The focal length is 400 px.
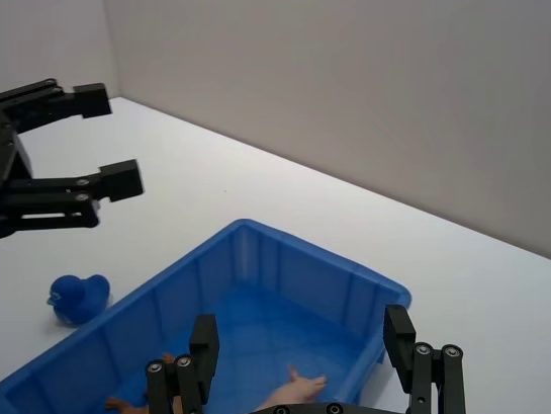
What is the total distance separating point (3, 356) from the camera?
34.2cm

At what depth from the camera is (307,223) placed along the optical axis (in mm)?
514

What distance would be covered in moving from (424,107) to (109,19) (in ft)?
2.151

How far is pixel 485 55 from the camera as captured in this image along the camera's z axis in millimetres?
430

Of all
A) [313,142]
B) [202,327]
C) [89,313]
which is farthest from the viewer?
[313,142]

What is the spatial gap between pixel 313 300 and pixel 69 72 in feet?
2.335

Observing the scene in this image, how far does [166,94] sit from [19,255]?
455 mm

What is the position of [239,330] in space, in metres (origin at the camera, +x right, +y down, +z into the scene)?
(-0.033, 0.112, 0.358)

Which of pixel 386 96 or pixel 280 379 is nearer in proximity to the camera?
pixel 280 379

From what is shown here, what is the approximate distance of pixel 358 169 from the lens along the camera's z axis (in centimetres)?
59.5

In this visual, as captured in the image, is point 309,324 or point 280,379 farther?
point 309,324

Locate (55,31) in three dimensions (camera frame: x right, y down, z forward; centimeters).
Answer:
(-40.6, -32.3, 75.3)

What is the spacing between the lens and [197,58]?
2.318 feet

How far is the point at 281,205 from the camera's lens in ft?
1.800

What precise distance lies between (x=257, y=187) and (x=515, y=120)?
1.110 ft

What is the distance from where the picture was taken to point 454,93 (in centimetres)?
46.6

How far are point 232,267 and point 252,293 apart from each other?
3.3 centimetres

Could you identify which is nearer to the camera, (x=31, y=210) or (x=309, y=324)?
(x=31, y=210)

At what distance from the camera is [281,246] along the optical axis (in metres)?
0.367

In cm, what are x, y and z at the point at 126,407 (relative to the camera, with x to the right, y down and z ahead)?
(-10.0, 13.5, 26.6)

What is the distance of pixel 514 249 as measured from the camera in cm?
47.2

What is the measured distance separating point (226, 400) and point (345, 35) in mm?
451

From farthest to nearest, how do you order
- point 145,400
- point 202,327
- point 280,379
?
1. point 280,379
2. point 145,400
3. point 202,327
